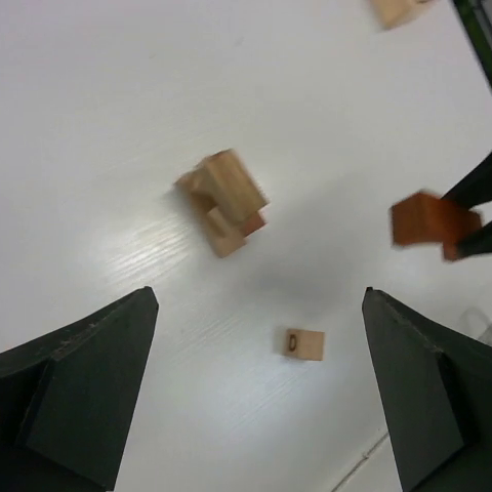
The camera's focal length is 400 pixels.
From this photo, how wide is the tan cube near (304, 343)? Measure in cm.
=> 2.9 cm
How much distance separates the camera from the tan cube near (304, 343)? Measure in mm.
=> 412 mm
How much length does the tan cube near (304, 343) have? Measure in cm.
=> 4.2 cm
